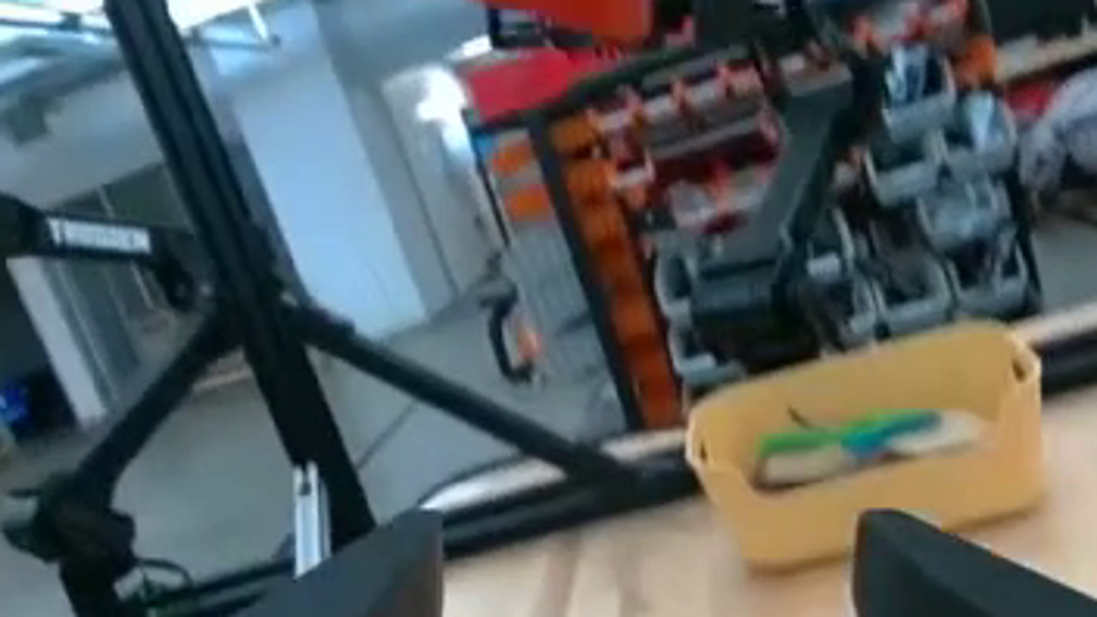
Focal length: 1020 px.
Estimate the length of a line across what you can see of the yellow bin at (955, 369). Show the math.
Real size: about 18.3 cm
Edge pixels: (705, 488), (1038, 405)
Apparent size = sqrt((1038 - 705)^2 + (488 - 405)^2) = 343 px
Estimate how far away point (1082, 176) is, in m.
2.05
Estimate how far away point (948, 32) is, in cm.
207.4
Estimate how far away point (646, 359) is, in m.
2.71
